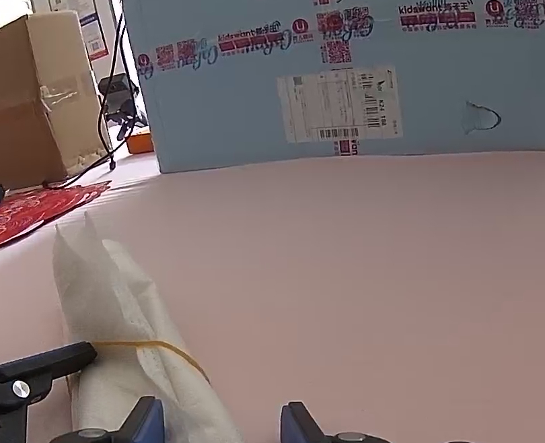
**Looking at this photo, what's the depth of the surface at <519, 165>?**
That's 42.8cm.

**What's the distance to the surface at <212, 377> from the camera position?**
Around 20.7cm.

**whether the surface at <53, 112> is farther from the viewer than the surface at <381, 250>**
yep

